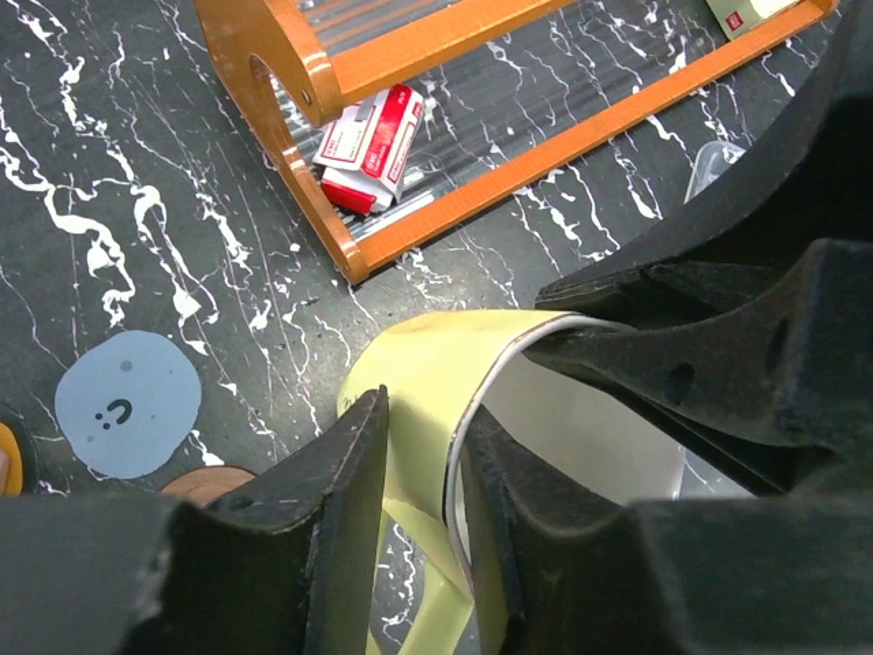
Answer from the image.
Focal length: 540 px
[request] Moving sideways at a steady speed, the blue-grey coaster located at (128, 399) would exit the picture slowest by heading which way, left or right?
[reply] right
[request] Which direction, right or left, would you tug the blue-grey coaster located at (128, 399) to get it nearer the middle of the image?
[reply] right
